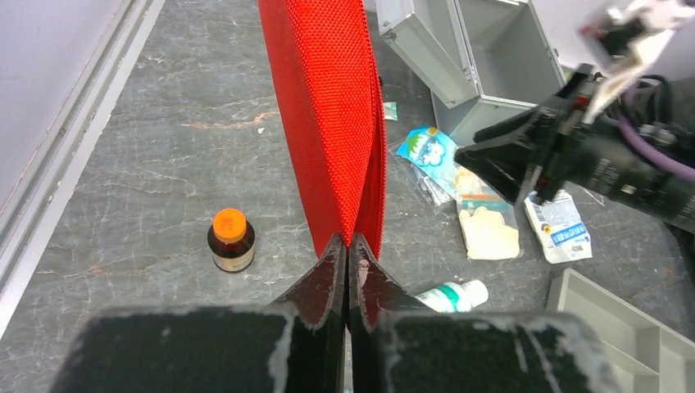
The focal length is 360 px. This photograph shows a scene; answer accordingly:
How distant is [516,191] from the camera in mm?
319

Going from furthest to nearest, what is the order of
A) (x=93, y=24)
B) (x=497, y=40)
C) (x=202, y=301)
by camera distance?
(x=497, y=40) → (x=93, y=24) → (x=202, y=301)

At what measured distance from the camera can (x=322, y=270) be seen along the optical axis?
101 mm

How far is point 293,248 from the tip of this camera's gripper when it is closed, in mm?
288

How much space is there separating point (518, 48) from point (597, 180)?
44.6 centimetres

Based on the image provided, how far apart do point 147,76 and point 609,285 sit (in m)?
0.72

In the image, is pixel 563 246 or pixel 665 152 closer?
pixel 665 152

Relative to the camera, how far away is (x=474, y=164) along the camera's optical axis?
0.35m

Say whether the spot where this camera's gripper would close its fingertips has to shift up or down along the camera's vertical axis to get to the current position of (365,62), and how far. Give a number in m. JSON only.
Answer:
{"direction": "up", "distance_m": 0.065}

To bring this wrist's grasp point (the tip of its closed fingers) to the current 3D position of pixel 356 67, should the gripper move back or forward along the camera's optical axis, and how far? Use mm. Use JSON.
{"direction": "back", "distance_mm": 28}

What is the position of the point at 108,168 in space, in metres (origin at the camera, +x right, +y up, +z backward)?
(-0.287, 0.035, -0.411)

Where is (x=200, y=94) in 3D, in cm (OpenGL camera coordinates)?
(-21.1, 14.3, -48.7)

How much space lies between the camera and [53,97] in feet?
1.49

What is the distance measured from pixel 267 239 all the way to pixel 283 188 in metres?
0.07

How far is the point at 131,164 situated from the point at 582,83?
473 mm

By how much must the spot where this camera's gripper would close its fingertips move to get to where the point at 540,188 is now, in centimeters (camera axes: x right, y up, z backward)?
(16.2, 2.6, -15.1)

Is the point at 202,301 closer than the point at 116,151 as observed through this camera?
Yes

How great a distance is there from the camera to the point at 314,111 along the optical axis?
0.399 ft

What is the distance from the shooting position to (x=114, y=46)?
0.50 metres

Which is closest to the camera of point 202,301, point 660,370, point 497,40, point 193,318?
point 193,318

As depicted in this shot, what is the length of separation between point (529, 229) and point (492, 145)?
10.47 inches

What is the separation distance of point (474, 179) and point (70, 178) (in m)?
0.51

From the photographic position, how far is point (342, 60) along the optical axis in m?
0.12

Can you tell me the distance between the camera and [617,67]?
0.23 m

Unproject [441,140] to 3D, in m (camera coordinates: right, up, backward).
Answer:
(0.129, 0.084, -0.519)

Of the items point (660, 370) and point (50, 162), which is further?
point (660, 370)

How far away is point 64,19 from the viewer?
1.479 feet
